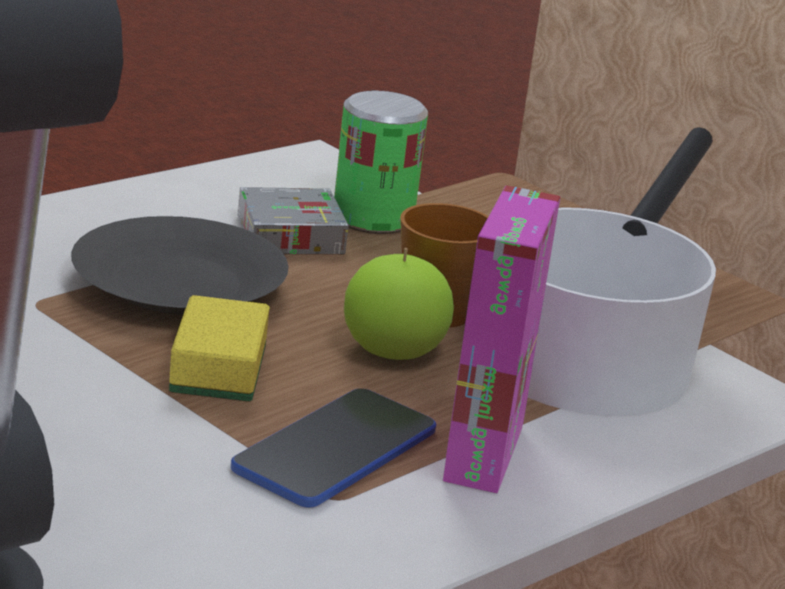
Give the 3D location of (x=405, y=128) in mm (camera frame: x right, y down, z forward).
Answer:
(12, -143, 1528)

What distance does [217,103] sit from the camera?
176.45 inches

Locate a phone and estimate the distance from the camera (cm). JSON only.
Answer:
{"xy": [333, 447], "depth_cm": 121.2}

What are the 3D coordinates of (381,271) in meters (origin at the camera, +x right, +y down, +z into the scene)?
(-0.008, -0.017, 1.325)

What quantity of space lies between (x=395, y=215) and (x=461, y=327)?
0.587ft

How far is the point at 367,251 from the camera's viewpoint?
153.3 centimetres

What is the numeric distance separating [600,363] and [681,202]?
22.91 inches

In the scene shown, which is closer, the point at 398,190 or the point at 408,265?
the point at 408,265

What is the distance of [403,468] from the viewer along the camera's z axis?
121.3 cm

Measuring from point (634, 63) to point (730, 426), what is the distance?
2.048 ft

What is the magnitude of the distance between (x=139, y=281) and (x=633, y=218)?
1.305ft

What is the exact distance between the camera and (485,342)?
115.4cm

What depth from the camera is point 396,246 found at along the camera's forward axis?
5.088 ft

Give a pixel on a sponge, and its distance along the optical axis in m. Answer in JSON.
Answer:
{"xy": [219, 348], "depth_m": 1.267}

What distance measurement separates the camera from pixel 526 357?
119.8cm

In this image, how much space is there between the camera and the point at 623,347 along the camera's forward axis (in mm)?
1290

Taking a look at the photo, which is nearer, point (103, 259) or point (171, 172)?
point (103, 259)

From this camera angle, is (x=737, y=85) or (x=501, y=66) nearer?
(x=737, y=85)

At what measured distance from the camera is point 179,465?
1.19m
